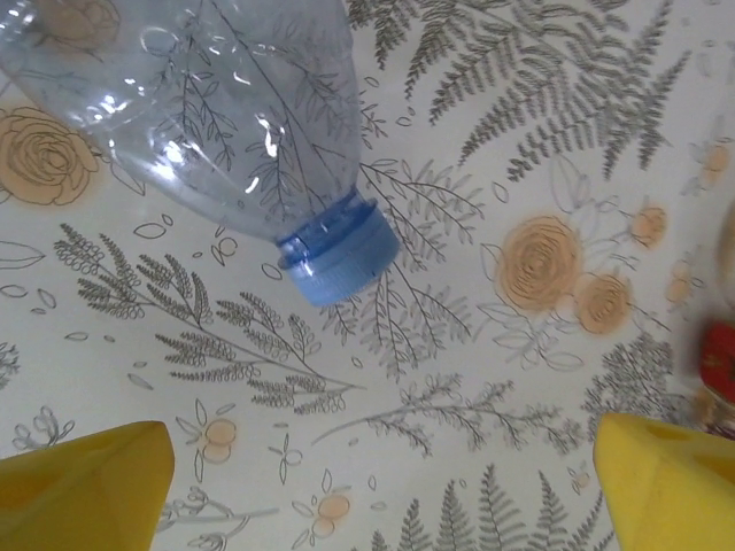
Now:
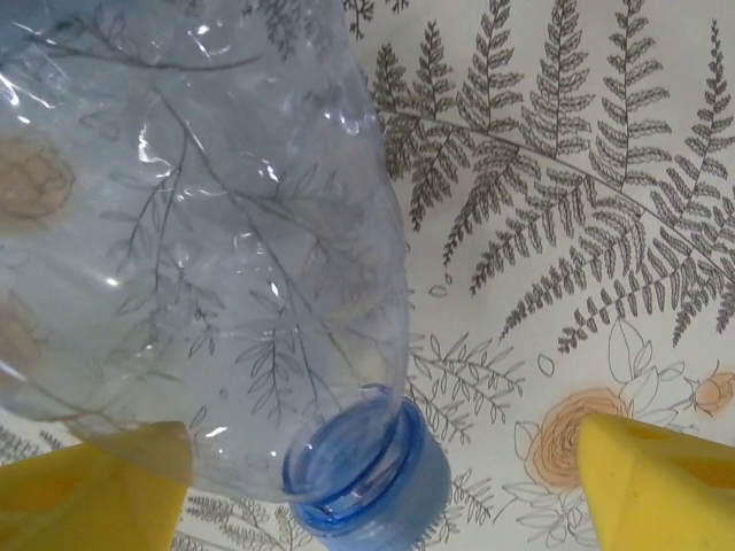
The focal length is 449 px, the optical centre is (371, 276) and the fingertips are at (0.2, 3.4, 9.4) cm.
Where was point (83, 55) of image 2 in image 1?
out of view
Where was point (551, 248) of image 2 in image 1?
[491, 88]
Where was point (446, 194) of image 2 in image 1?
[402, 39]
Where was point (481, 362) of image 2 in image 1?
[446, 186]
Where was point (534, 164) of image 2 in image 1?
[469, 16]
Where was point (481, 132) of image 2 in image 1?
out of view
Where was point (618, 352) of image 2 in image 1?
[560, 184]
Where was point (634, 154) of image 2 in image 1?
[549, 9]
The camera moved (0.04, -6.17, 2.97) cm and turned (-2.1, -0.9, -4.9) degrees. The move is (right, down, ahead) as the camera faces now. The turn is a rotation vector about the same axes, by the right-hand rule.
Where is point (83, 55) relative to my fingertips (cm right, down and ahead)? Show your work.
Same point in image 1: out of view, so can't triangulate
Depth by eye ≈ 8.7 cm
Right of the camera = (x - centre x) · depth / focal length = (83 - 371) · 8.7 / 449 = -5.6 cm
Down from the camera = (y - centre y) · depth / focal length = (55 - 276) · 8.7 / 449 = -4.3 cm
Offset = (right, down, depth) - fingertips = (-5.6, -4.3, 8.7) - (0.2, 3.4, 9.4) = (-5.8, -7.7, -0.7) cm
Between the fingers? no
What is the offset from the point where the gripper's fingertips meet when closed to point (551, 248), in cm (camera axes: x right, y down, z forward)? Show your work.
Same point in image 1: (491, 88)
Lens distortion: small
Corrected for the turn = (491, 88) rotated by (2.1, 0.9, 4.9) degrees = (517, 79)
Disparity in y = 79 - 248 = -169 px
Pixels from centre = 79 - 276 = -197 px
Depth = (focal length · move down - pixels from centre · move ahead) / disparity = (449 · (-6.17) - (-197) · 2.97) / (-169) = (-2770.33 - (-585.09)) / (-169) = -2185.24 / (-169) = 12.9 cm
Right of the camera = (x - centre x) · depth / focal length = (551 - 371) · 12.9 / 449 = 5.2 cm
Down from the camera = (y - centre y) · depth / focal length = (248 - 276) · 12.9 / 449 = -0.8 cm
Offset = (right, down, depth) - fingertips = (5.2, -0.8, 12.9) - (0.2, 3.4, 9.4) = (5.0, -4.2, 3.5) cm
Between the fingers? no
